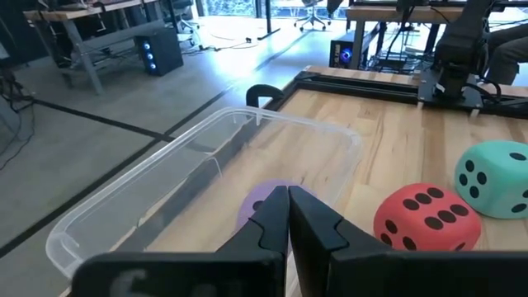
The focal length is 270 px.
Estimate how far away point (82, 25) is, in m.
3.151
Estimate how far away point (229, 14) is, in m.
5.463
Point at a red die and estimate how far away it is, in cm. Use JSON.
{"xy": [426, 221], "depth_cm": 27.5}
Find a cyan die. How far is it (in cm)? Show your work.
Location: (492, 165)
Edges: (491, 141), (491, 216)
Size in pixels = 216 - 141 = 75 px
Real size ≈ 10.3 cm
Distance = focal length · real size / size in pixels = 270 · 10.3 / 75 = 37.1 cm
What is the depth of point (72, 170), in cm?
196.3
